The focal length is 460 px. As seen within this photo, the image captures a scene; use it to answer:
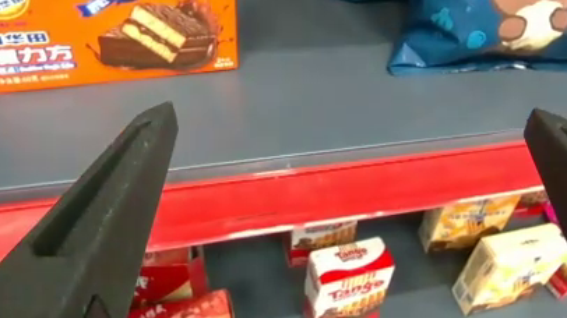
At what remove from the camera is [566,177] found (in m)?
0.099

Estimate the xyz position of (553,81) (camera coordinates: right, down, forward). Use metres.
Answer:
(0.235, -0.067, 0.374)

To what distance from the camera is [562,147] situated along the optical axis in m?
0.101

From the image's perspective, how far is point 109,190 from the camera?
94 mm

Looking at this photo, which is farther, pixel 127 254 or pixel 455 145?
pixel 455 145

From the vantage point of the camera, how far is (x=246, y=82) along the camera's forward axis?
0.364 metres

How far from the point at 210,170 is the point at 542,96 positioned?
0.274m

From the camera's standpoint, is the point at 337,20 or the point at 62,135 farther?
the point at 337,20

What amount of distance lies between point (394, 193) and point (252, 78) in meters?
0.146

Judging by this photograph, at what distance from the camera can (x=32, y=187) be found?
0.281 meters

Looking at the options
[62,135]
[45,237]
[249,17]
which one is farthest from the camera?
[249,17]

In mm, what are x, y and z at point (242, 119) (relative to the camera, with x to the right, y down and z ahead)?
(-28, -29, 333)

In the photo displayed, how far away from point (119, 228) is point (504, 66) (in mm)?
380

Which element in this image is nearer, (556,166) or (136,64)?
(556,166)

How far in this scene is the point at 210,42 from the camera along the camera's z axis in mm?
356

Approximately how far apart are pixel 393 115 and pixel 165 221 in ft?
0.580

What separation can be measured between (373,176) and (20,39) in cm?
25.2

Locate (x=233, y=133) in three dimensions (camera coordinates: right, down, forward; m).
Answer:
(-0.033, -0.018, 0.321)

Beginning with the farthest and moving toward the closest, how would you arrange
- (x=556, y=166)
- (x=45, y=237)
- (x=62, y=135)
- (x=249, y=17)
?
(x=249, y=17) > (x=62, y=135) > (x=556, y=166) > (x=45, y=237)

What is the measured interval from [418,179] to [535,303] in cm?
53.7

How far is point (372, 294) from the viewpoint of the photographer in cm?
61.5

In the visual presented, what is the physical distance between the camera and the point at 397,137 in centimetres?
31.9

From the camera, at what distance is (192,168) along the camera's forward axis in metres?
0.296
